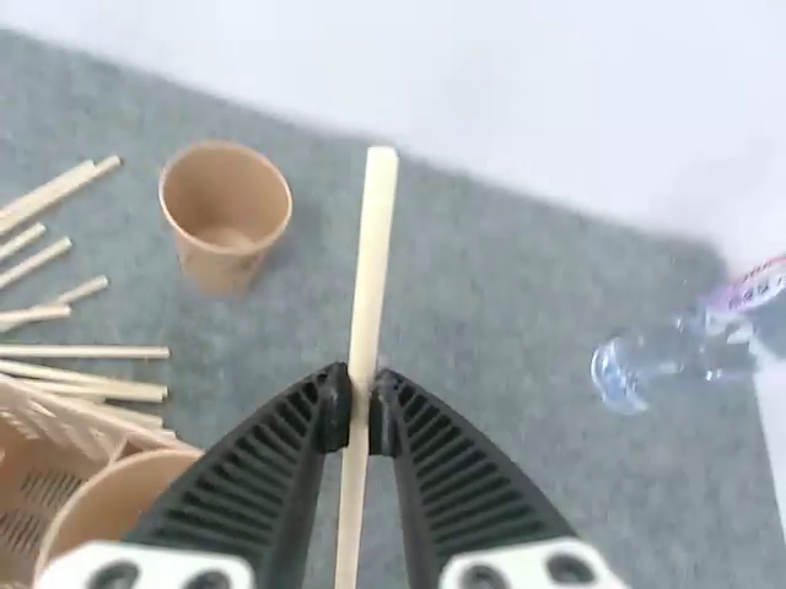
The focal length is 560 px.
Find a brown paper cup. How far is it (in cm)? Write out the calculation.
Location: (225, 196)
Edge pixels: (182, 265), (254, 151)
Size in the image = √((254 - 182)² + (265 - 151)²) = 135 px
Real size ≈ 8.8 cm
Distance = focal length · real size / size in the image = 560 · 8.8 / 135 = 36.5 cm
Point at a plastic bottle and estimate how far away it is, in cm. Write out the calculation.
Location: (730, 334)
Edge pixels: (685, 310), (719, 380)
Size in the image = √((719 - 685)² + (380 - 310)²) = 78 px
Real size ≈ 5.3 cm
Distance = focal length · real size / size in the image = 560 · 5.3 / 78 = 38.1 cm
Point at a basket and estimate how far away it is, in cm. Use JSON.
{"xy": [42, 459], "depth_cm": 31.9}
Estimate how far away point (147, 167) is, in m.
0.421
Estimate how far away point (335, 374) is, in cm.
12.8
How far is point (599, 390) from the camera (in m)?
0.468
